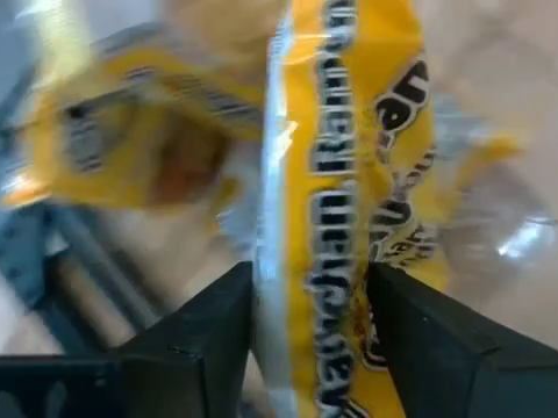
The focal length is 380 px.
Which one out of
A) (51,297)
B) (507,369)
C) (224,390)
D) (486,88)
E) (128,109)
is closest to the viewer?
(507,369)

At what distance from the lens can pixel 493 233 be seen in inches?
7.63

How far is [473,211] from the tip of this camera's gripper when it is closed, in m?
0.128

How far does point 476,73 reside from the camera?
0.197 m

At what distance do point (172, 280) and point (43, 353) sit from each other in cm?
13.0

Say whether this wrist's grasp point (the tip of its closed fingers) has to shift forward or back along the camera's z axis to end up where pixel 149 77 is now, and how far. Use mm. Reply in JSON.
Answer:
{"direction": "forward", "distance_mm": 47}

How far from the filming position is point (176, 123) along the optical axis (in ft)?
0.617

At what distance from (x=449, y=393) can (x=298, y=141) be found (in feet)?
0.190

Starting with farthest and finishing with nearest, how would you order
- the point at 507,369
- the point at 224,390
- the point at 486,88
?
the point at 486,88 → the point at 224,390 → the point at 507,369

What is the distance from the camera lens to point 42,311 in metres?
0.283

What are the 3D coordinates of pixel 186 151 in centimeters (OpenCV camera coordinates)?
(-5.0, -3.1, 20.4)

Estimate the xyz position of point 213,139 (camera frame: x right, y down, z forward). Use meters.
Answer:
(-0.037, -0.039, 0.214)

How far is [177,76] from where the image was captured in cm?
15.9

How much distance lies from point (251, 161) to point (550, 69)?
0.526 ft

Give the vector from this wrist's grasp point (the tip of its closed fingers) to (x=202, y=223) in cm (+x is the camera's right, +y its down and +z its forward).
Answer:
(-5.9, -1.1, 13.4)

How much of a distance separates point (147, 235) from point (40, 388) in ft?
0.755

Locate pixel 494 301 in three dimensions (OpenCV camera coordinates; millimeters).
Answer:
(112, 48, 193)

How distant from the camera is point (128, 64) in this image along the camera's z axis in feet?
0.485

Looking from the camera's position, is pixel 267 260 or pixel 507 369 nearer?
pixel 507 369

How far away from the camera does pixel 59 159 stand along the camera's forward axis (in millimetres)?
157

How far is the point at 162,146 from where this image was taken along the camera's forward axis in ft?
0.623

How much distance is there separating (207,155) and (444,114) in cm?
13.2

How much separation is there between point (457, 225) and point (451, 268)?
0.023 metres

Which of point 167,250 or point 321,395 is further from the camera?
point 167,250

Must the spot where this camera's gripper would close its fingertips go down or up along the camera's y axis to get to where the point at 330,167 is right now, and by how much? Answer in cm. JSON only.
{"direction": "up", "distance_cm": 2.9}

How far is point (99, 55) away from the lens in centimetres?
14.2

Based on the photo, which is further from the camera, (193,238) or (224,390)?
(193,238)
